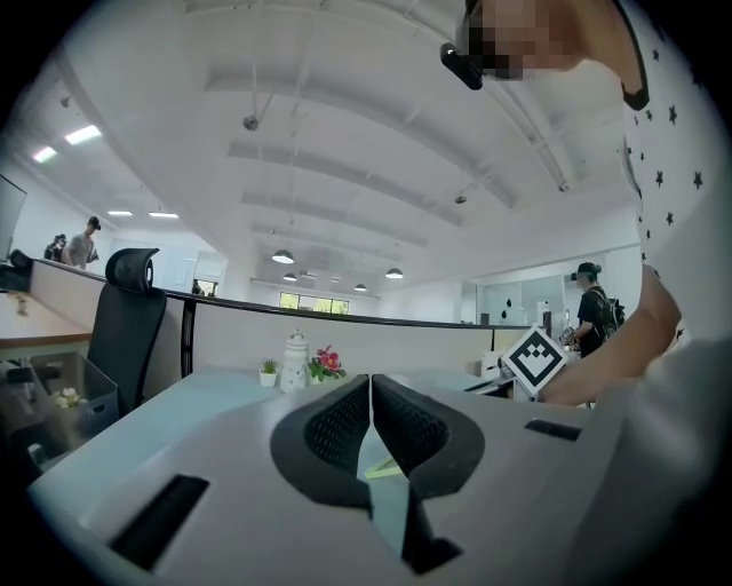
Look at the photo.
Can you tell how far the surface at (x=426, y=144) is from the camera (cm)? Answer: 195.8 cm.
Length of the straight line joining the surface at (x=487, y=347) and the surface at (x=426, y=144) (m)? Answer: 2.662 m.
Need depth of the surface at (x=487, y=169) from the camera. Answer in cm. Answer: 224.1 cm.
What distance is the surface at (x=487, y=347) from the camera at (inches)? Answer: 43.3 in.
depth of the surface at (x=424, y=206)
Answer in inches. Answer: 142.6 in.
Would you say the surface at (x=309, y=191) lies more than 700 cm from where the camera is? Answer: No.
